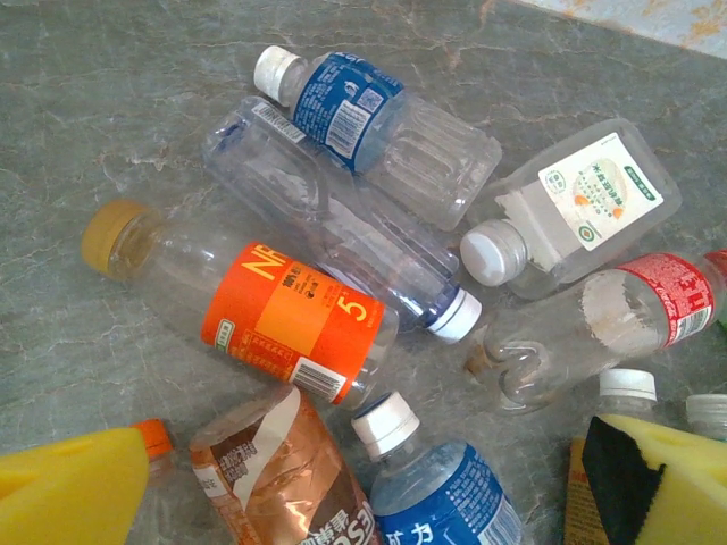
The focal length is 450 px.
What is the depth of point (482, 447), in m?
0.28
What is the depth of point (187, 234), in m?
0.23
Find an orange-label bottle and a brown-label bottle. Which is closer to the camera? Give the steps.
Orange-label bottle: at (284, 318), depth ≈ 20.5 cm
Brown-label bottle: at (284, 483), depth ≈ 18.4 cm
Comparison: 18.4 < 20.5
Closer: brown-label bottle
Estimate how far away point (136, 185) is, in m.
0.27
